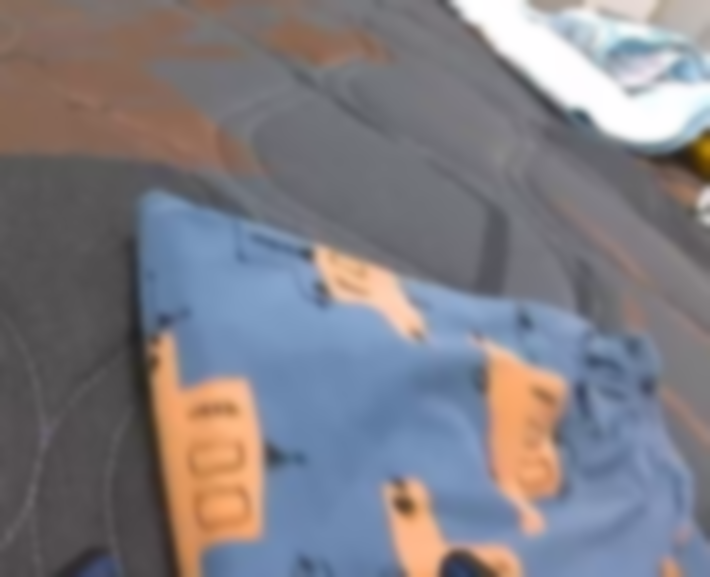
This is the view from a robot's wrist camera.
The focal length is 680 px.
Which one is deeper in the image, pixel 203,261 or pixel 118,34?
pixel 118,34
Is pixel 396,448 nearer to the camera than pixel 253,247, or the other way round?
pixel 396,448
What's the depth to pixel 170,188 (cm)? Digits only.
33.8
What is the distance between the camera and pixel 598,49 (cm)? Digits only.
101.3
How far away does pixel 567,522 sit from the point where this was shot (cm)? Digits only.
22.7
